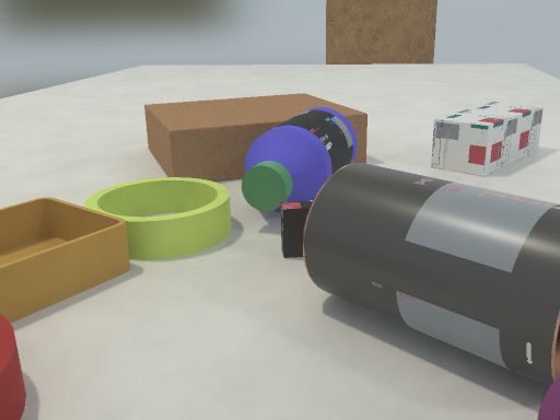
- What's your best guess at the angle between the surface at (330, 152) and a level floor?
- ~68 degrees
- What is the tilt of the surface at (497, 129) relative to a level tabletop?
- ~89 degrees
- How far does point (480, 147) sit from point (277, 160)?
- ~200 mm
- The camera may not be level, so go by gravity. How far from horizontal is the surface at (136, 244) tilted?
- ~90 degrees
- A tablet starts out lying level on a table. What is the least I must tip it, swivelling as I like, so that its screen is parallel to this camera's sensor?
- ~71 degrees
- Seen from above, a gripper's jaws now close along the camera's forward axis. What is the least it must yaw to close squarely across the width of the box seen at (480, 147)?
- ~47 degrees
